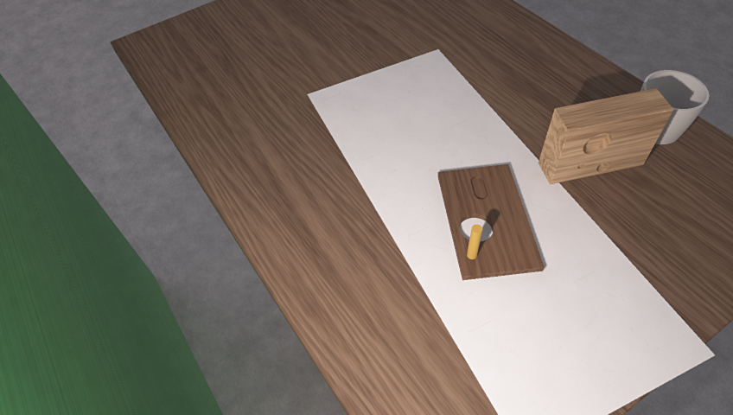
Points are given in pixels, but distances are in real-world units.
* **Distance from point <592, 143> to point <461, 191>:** 20cm
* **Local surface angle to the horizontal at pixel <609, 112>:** 0°
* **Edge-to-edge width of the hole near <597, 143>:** 4cm
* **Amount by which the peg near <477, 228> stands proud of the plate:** 6cm
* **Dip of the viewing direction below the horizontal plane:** 53°
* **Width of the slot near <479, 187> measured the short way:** 2cm
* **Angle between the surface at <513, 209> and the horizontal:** 0°
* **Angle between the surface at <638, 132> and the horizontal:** 90°
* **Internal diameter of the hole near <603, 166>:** 2cm
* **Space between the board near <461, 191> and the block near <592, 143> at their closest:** 5cm
